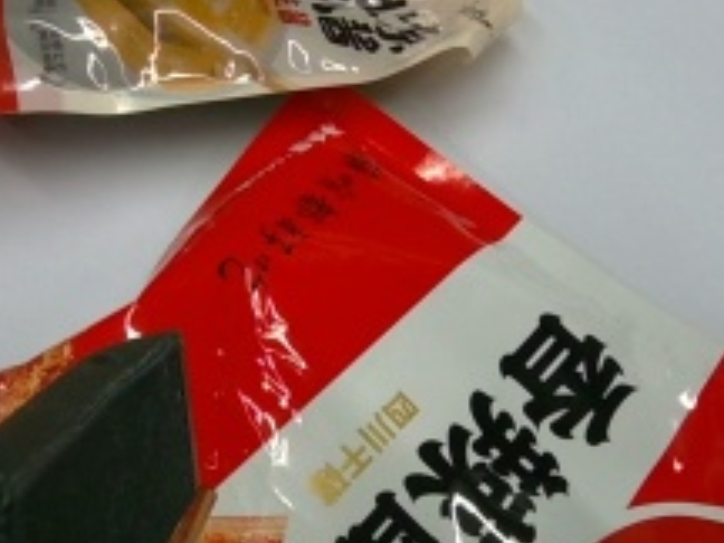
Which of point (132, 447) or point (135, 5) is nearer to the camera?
point (132, 447)

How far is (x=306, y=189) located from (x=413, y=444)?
60 millimetres

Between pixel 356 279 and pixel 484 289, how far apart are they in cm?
2.8

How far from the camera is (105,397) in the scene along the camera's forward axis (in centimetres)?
7.7

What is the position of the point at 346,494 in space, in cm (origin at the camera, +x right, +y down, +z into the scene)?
(-0.2, 4.0, 12.9)

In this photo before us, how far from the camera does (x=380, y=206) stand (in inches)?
6.40

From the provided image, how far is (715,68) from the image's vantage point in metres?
0.227

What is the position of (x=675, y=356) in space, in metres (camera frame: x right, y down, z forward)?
(0.071, 0.019, 0.158)

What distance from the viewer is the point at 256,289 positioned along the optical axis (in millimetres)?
142

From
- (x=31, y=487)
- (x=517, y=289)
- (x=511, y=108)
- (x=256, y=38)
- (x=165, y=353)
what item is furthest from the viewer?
(x=511, y=108)

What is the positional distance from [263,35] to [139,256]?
0.208 feet

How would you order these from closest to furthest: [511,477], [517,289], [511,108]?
[511,477]
[517,289]
[511,108]

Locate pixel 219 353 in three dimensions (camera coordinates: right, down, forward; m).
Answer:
(-0.025, 0.015, 0.134)

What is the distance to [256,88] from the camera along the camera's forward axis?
0.598 ft

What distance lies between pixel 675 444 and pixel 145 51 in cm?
15.1

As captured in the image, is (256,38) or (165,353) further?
(256,38)

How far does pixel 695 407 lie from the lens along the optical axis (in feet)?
0.492

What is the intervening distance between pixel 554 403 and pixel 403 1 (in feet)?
0.440

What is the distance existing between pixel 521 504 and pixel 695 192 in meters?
0.108

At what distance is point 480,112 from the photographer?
0.209 meters

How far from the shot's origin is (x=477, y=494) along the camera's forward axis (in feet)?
0.437

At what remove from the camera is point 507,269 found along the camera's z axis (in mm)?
162

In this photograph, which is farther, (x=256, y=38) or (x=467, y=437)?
(x=256, y=38)
